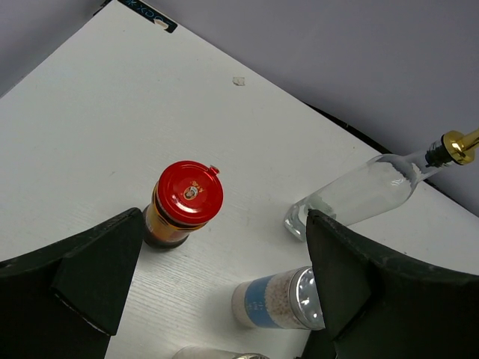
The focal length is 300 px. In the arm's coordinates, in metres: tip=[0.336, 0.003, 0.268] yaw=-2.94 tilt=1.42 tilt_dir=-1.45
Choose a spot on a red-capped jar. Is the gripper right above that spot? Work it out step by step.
Red-capped jar: at (187, 197)
Where the gripper would land: (135, 290)
Error right in the picture ≈ 0.013 m
Error up in the picture ≈ 0.066 m
Picture right, in the arm's axes = (cos(yaw), sin(yaw)) = (cos(-2.94), sin(-2.94)) = (-0.980, -0.200)
Picture up, in the arm's axes = (-sin(yaw), cos(yaw)) = (0.200, -0.980)
Move = error right * picture right + error up * picture up = 0.013 * (-0.980, -0.200) + 0.066 * (0.200, -0.980) = (0.000, -0.067) m
New position = tip + move = (0.336, 0.003) + (0.000, -0.067) = (0.336, -0.064) m
Distance to move = sqrt(0.000^2 + (-0.067)^2) = 0.067 m
Lined up (within 0.02 m)? 0.067 >= 0.02, so no
